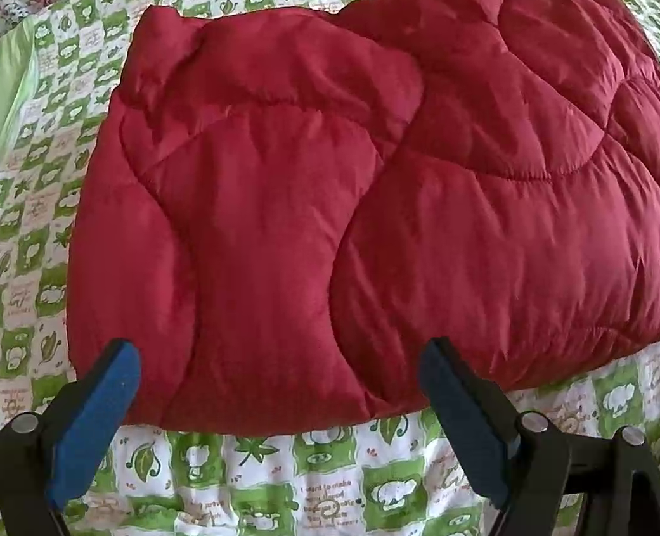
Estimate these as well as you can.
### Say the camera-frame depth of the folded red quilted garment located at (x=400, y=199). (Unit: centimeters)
17.1 cm

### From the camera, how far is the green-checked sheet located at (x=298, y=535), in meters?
0.202 m

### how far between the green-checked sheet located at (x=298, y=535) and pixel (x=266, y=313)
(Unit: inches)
6.0 in

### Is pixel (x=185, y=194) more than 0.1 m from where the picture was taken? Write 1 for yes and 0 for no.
1

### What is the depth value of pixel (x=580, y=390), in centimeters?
20.2 cm

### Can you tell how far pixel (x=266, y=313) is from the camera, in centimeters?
16.2 cm

